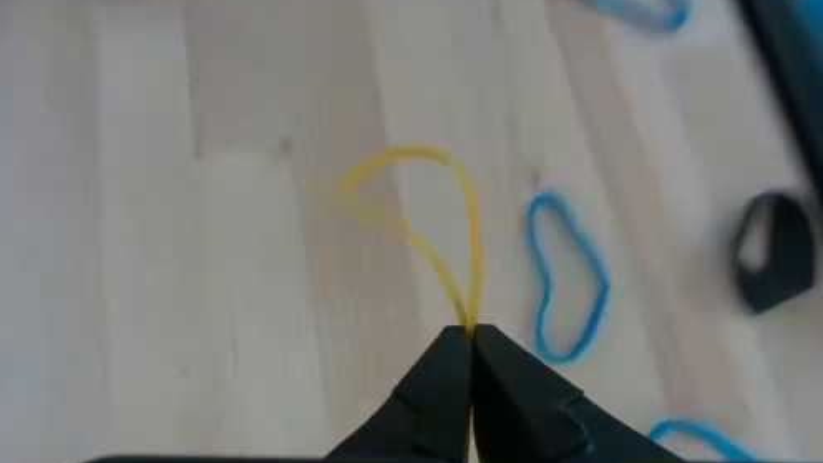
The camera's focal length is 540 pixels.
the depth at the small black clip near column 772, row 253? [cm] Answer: 23.3 cm
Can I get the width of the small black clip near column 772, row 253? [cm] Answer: 3.4 cm
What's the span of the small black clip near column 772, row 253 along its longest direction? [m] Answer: 0.050 m
